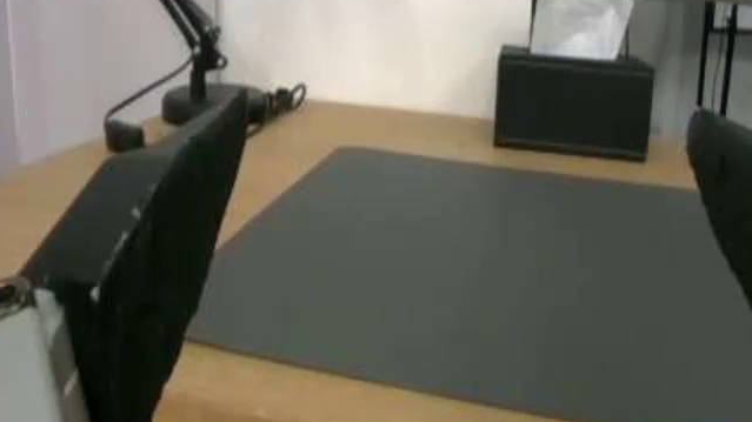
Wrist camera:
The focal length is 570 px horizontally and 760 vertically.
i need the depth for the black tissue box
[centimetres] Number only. 72.6
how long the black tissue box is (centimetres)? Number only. 18.9
